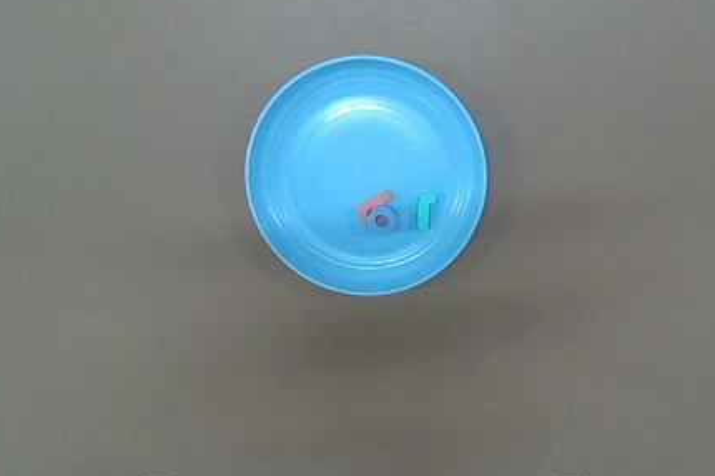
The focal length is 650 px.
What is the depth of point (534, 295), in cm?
57.6
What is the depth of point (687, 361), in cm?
59.4
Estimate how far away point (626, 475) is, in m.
0.62
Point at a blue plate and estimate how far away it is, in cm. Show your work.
Pixel: (364, 163)
Edges: (246, 174), (486, 174)
Size in pixels = 486 − 246 = 240 px
Physical size ≈ 19.6 cm
Depth = focal length × physical size / size in pixels = 650 × 19.6 / 240 = 53.1 cm
